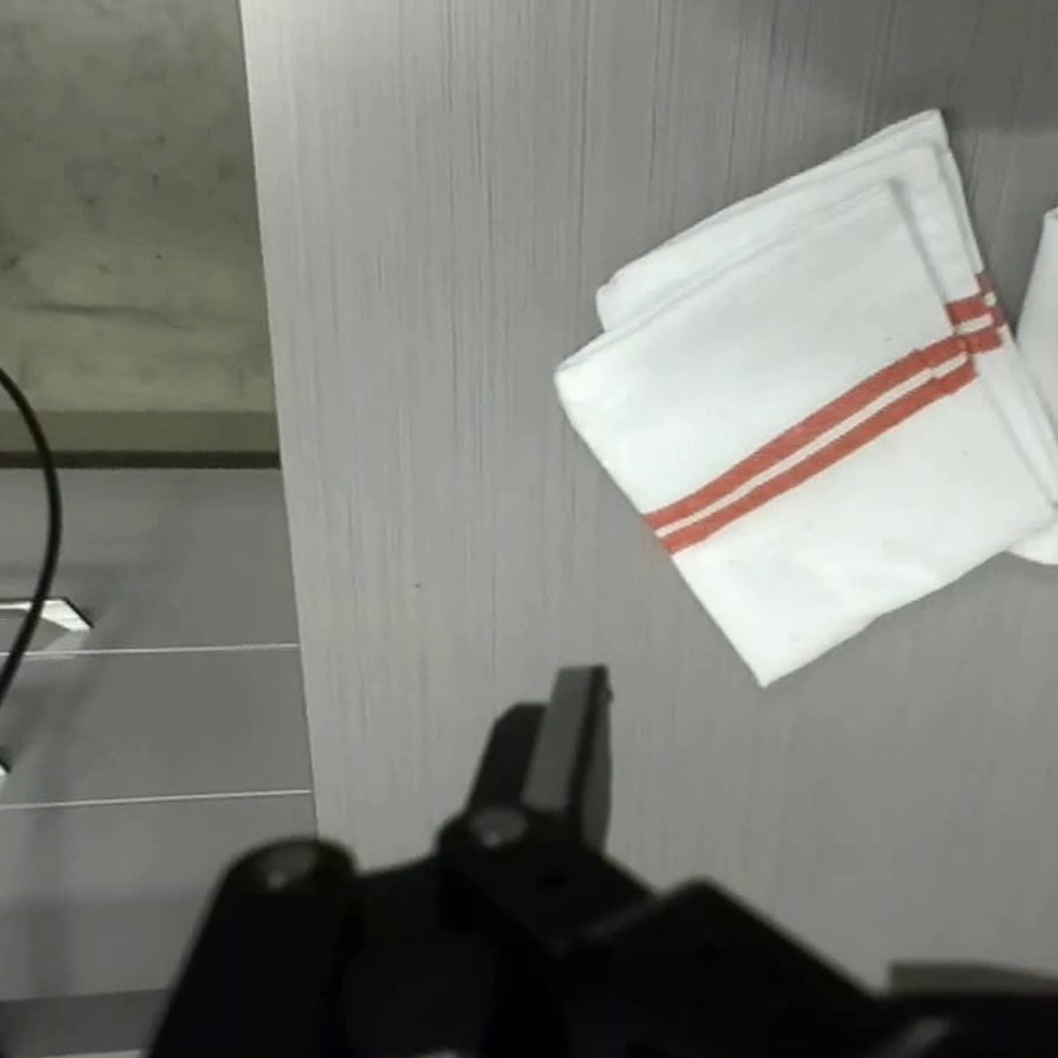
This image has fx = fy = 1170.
Please tell me the depth of the white towel at (785,417) as seen from the camera. Tell me briefly.

That's 0.456 meters.

Any idea how wide the white towel at (785,417) is? Tell me briefly.

Probably around 0.142 meters.

